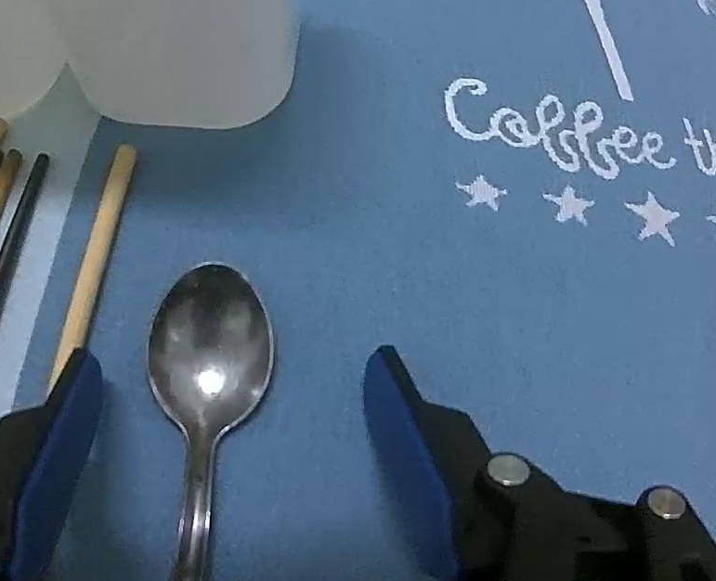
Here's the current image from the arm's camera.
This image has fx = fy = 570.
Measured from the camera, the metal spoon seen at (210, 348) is 0.12 m away.
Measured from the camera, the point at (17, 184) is 0.14 m away.
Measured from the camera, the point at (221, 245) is 0.14 m away.
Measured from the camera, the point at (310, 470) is 0.12 m away.
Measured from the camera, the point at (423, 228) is 0.14 m away.
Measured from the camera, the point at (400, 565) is 0.11 m away.
